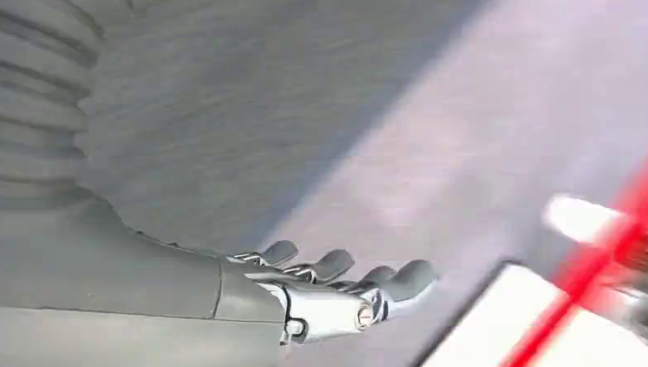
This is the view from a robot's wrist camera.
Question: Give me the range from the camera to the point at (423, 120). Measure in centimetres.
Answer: Depth: 130.0 cm.

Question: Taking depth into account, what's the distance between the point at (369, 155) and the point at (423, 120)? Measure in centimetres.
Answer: The distance is about 25.6 cm.

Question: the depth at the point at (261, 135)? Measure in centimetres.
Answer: It's roughly 106.7 cm from the lens.

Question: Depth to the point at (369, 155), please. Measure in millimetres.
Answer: Approximately 1237 mm.

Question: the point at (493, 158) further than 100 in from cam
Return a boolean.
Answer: false

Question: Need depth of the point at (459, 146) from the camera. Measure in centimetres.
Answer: 141.6 cm from the camera.

